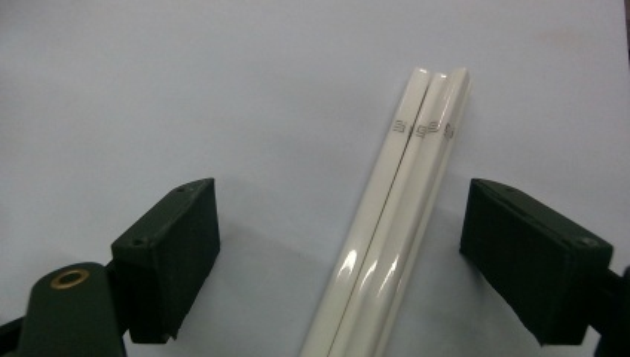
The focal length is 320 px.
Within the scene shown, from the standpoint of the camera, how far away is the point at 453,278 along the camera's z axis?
0.322 feet

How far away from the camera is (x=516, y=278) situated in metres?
0.069

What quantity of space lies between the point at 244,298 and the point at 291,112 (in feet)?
0.230

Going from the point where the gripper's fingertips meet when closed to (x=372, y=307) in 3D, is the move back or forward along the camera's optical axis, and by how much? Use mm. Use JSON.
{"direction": "back", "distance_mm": 25}

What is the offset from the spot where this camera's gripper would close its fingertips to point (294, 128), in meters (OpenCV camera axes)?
(-0.016, -0.025, 0.011)

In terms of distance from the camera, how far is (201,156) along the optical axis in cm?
11.8

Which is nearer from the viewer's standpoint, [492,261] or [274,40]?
[492,261]

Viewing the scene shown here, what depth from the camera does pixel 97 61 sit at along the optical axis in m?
0.140

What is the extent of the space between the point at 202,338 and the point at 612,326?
0.092m

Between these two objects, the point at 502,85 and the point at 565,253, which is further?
the point at 502,85

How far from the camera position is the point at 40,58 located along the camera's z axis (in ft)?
0.464

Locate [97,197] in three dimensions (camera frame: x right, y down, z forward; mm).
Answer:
(-75, 6, 110)

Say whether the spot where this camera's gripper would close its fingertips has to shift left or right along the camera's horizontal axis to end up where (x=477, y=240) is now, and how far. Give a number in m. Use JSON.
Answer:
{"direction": "right", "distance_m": 0.033}

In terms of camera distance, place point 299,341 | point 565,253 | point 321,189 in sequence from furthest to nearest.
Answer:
point 321,189 → point 299,341 → point 565,253

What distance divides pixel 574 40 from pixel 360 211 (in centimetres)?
13.7

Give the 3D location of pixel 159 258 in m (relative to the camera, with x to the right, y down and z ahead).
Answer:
(-0.029, 0.015, 0.060)

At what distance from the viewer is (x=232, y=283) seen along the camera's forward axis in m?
0.097

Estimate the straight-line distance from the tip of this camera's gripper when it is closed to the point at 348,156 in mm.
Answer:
16

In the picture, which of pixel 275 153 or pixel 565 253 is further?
pixel 275 153

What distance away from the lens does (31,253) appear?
10.1cm

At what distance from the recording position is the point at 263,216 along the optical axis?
107 mm

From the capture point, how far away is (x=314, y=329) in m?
0.087

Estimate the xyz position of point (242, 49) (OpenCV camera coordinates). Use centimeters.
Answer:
(-3.2, -5.7, 14.3)

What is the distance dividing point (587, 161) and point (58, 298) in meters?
0.160

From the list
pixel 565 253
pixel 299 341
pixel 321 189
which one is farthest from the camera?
pixel 321 189

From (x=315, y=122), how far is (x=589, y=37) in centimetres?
13.7
